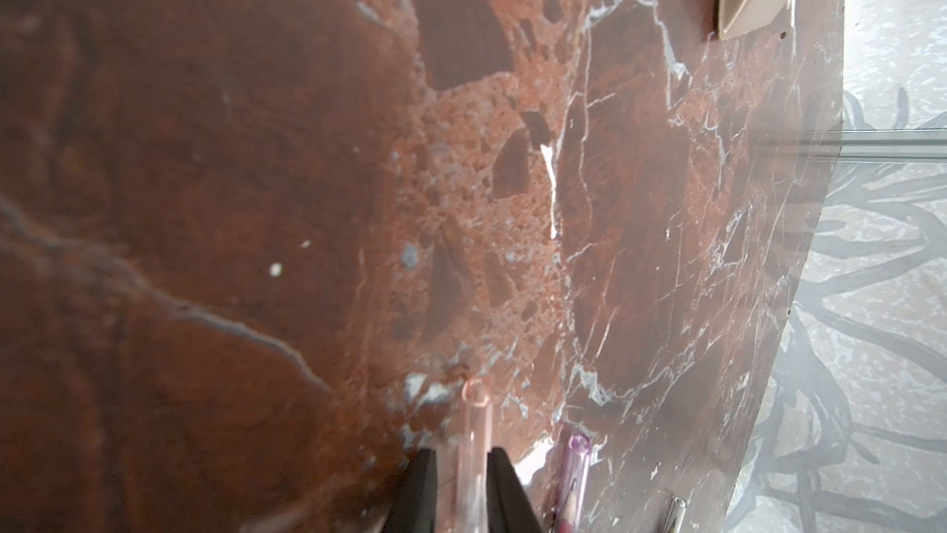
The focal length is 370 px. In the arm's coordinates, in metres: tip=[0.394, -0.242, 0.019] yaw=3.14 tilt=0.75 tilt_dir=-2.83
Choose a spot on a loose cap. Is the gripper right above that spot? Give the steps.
Loose cap: pixel (475, 420)
Going straight down, the gripper lands at: (443, 451)
Offset right in the image ≈ 0.010 m
Offset up in the image ≈ 0.006 m
Image right, in the arm's axes = (cos(yaw), sin(yaw)) = (cos(3.14), sin(3.14)) = (-1.000, 0.002)
Image up, in the arm's axes = (-sin(yaw), cos(yaw)) = (-0.002, -1.000)
Move = offset right × image right + offset up × image up = 0.010 × (-1.000, 0.002) + 0.006 × (-0.002, -1.000) = (-0.010, -0.006) m
Target = tip + move = (0.394, -0.242) + (-0.010, -0.006) = (0.384, -0.248) m
Length of the move = √((-0.010)² + (-0.006)²) = 0.012 m
Lined up (within 0.02 m)? 0.012 < 0.02, so yes
